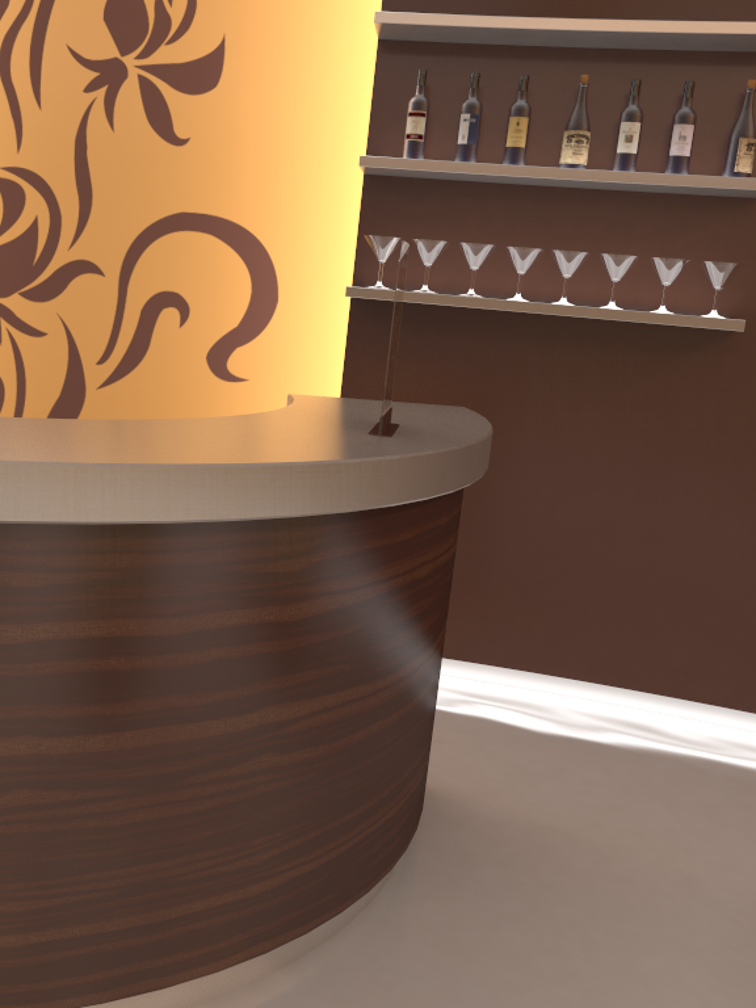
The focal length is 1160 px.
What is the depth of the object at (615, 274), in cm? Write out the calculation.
Edge pixels: (619, 255), (615, 309)
Physical size ≈ 17.8 cm
Apparent size = √((619 - 615)² + (309 - 255)²) = 54 px
Distance from the camera = focal length · physical size / apparent size = 1160 · 17.8 / 54 = 382.4 cm
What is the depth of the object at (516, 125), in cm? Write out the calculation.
Edge pixels: (524, 75), (513, 165)
Physical size ≈ 29.6 cm
Apparent size = √((524 - 513)² + (165 - 75)²) = 91 px
Distance from the camera = focal length · physical size / apparent size = 1160 · 29.6 / 91 = 377.3 cm
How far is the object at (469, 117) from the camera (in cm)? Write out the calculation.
Edge pixels: (476, 72), (465, 162)
Physical size ≈ 29.9 cm
Apparent size = √((476 - 465)² + (162 - 72)²) = 91 px
Distance from the camera = focal length · physical size / apparent size = 1160 · 29.9 / 91 = 381.1 cm
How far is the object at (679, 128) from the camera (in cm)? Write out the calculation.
Edge pixels: (691, 80), (676, 174)
Physical size ≈ 29.9 cm
Apparent size = √((691 - 676)² + (174 - 80)²) = 95 px
Distance from the camera = focal length · physical size / apparent size = 1160 · 29.9 / 95 = 365.1 cm
